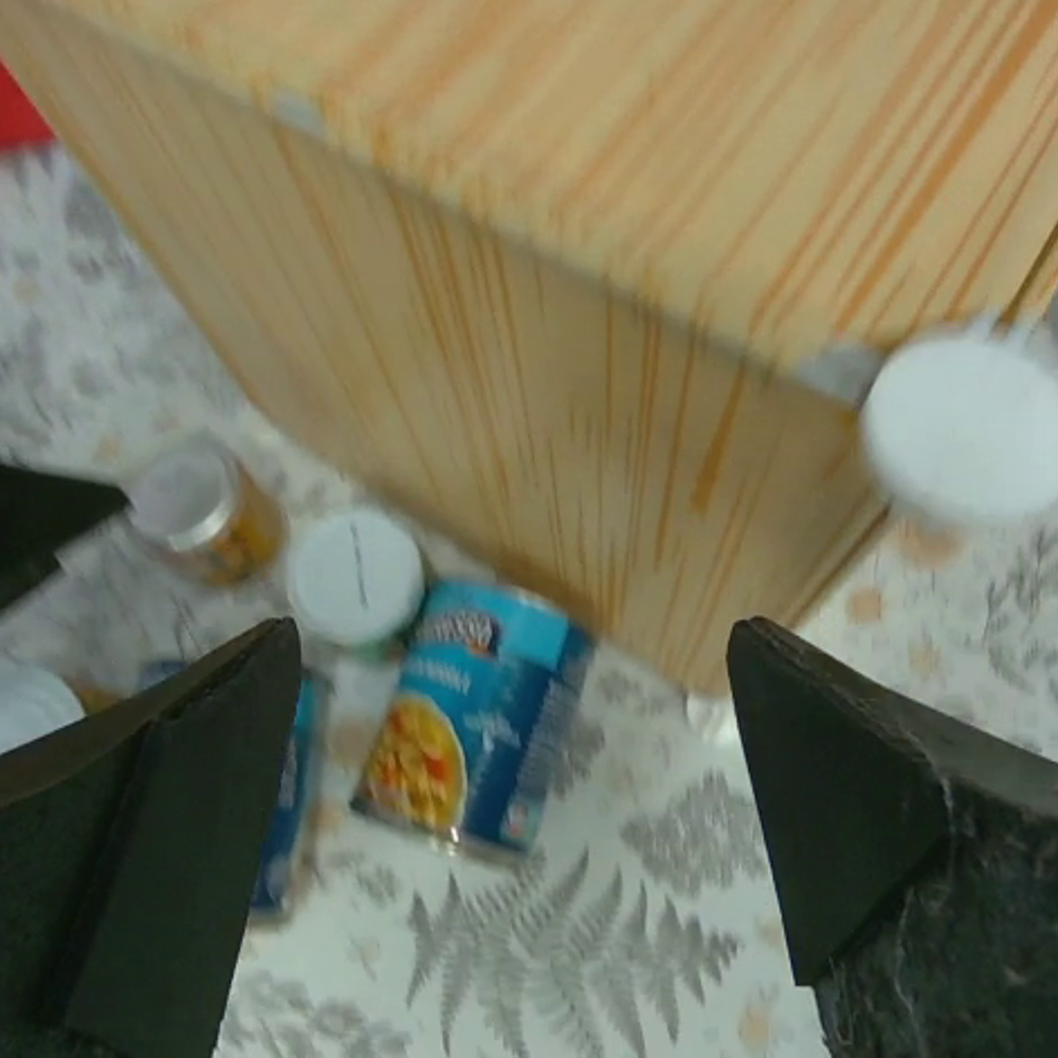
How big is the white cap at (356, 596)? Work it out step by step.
Actual size ≈ 6.6 cm
Edge pixels: (356, 508), (356, 645)
Size in pixels = 645 - 508 = 137 px
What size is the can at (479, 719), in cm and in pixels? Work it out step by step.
Actual size ≈ 10.8 cm
Edge pixels: (435, 839), (527, 593)
Size in pixels = √((527 - 435)² + (839 - 593)²) = 263 px
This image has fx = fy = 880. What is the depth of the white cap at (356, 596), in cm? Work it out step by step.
Distance = focal length × actual size / size in pixels = 880 × 6.6 / 137 = 42.4 cm
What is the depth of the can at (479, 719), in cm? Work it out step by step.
Distance = focal length × actual size / size in pixels = 880 × 10.8 / 263 = 36.1 cm
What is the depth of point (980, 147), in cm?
17.6
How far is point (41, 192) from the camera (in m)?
0.597
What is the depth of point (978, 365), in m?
0.153
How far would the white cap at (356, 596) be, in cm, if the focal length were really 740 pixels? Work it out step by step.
Distance = focal length × actual size / size in pixels = 740 × 6.6 / 137 = 35.6 cm
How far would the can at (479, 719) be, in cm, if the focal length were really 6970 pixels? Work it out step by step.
Distance = focal length × actual size / size in pixels = 6970 × 10.8 / 263 = 286.2 cm
